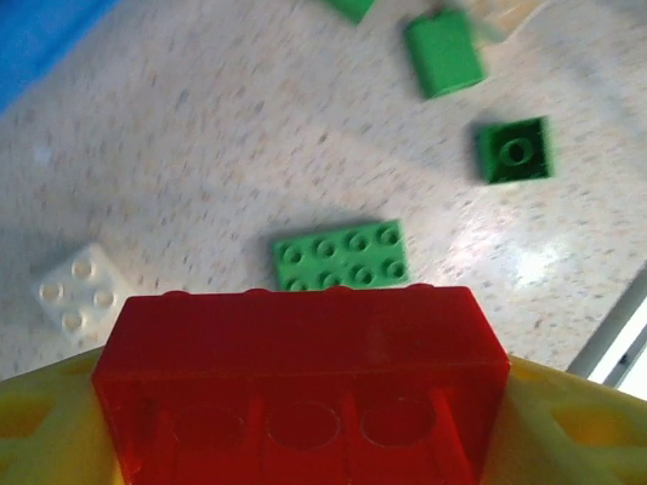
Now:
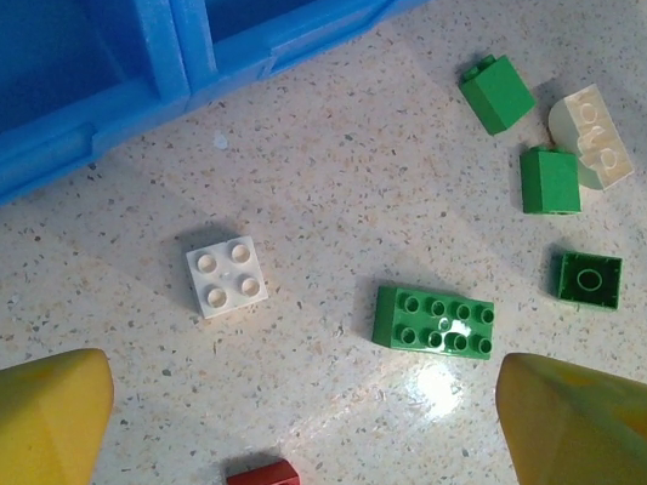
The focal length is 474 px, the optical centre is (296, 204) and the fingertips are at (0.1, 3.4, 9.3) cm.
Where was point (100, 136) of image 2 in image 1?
out of view
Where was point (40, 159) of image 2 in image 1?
out of view
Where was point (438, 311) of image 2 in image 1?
[330, 251]
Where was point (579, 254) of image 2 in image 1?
[501, 125]
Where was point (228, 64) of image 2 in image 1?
out of view
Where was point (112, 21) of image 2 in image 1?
out of view
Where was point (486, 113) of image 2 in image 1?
[340, 4]
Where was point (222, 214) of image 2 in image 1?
[70, 227]
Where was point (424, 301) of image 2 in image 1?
[309, 246]
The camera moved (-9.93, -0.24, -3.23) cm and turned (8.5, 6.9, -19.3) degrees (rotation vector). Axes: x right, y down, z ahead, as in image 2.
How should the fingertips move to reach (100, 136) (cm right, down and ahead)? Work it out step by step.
In image 1: out of view, so can't triangulate
Depth by eye ≈ 17.8 cm
Right of the camera = (x − centre x) × depth ÷ focal length = (100 − 296) × 17.8 ÷ 474 = -7.4 cm
Down from the camera = (y − centre y) × depth ÷ focal length = (136 − 204) × 17.8 ÷ 474 = -2.6 cm
From the fingertips = (right, down, depth) − fingertips = (-7.4, -2.6, 17.8) − (0.1, 3.4, 9.3) = (-7.5, -6.0, 8.5) cm
Between the fingers? no
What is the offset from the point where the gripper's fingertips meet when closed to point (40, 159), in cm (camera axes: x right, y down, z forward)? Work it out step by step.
In image 1: out of view, so can't triangulate
Depth by eye ≈ 17.5 cm
Right of the camera = (x − centre x) × depth ÷ focal length = (40 − 296) × 17.5 ÷ 474 = -9.5 cm
Down from the camera = (y − centre y) × depth ÷ focal length = (159 − 204) × 17.5 ÷ 474 = -1.7 cm
From the fingertips = (right, down, depth) − fingertips = (-9.5, -1.7, 17.5) − (0.1, 3.4, 9.3) = (-9.6, -5.1, 8.2) cm
Between the fingers? no
